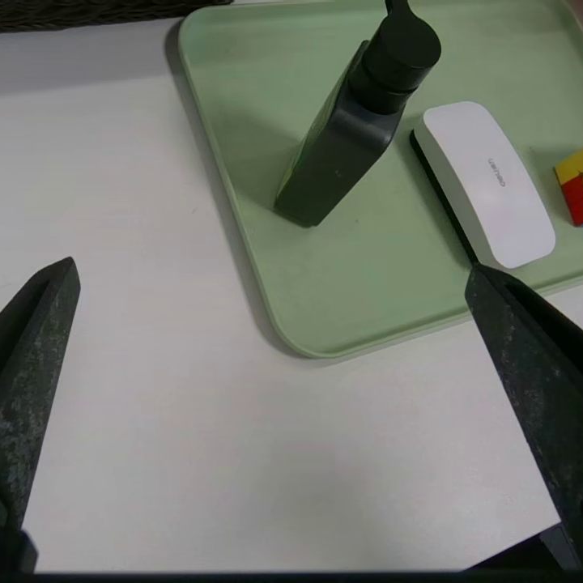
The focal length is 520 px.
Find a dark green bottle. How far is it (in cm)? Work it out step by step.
Position in the image: (351, 132)
Endpoints: (328, 98), (393, 135)
Size in pixels = √((393 − 328)² + (135 − 98)²) = 75 px
Real size ≈ 3.8 cm
Depth = focal length × real size ÷ size in pixels = 520 × 3.8 ÷ 75 = 26.3 cm
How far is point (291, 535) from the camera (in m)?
0.291
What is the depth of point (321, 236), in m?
0.353
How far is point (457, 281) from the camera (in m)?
0.368
